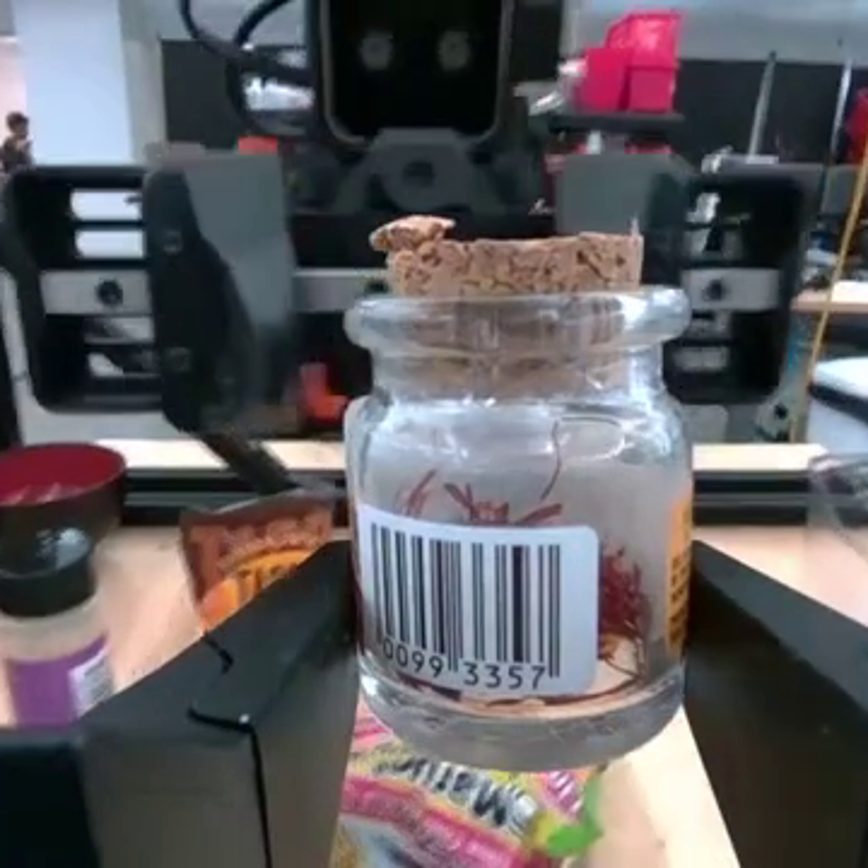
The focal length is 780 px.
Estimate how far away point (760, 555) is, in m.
0.578
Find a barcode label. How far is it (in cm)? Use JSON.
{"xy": [476, 591], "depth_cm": 8.0}
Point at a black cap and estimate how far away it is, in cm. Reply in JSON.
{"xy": [42, 565], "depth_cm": 33.2}
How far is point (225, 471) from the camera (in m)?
0.653
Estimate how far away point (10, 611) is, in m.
0.330
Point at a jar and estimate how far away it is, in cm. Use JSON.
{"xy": [519, 473], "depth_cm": 7.8}
